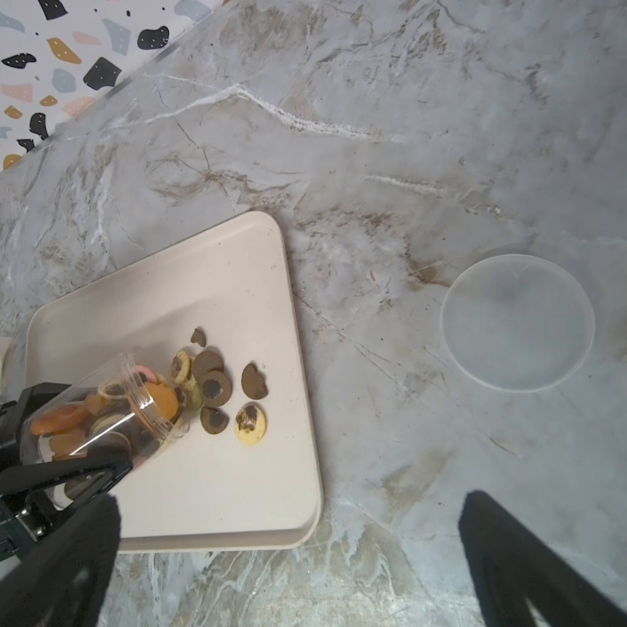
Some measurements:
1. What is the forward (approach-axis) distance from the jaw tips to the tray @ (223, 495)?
roughly 144 mm
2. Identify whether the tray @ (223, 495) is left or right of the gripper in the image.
left
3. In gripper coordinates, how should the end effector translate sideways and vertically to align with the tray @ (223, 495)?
60 mm left, 182 mm down
